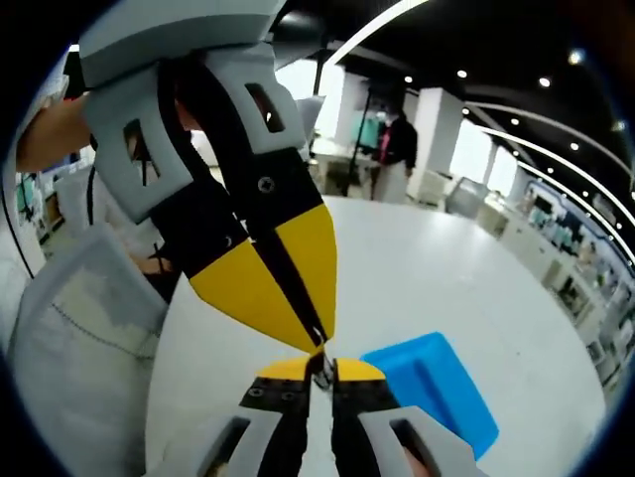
Depth estimate for point (x=214, y=380), please. Report lengths in inches. A rough figure will do. Answer: 7
Tell me whether point (x=308, y=386) is closer to the camera than point (x=384, y=93). Yes or no? Answer: yes
camera to point (x=466, y=185) distance pls
Report lengths in inches. A rough figure will do. Answer: 65
How far is point (x=352, y=281) away from point (x=464, y=293), in inches? A rough figure will do. Answer: 11
What is the Euclidean distance between point (x=308, y=386) and point (x=466, y=185), in inches? A rough figure will do. Answer: 89
In this photo, does point (x=464, y=293) lie less than 10 in from the point the shot was taken from? Yes or no? Answer: no
From where this photo was taken, how far away is point (x=352, y=281), in inches? A rough figure will do. Answer: 15
camera to point (x=373, y=173) distance pls
Report lengths in inches. A rough figure will do. Answer: 82
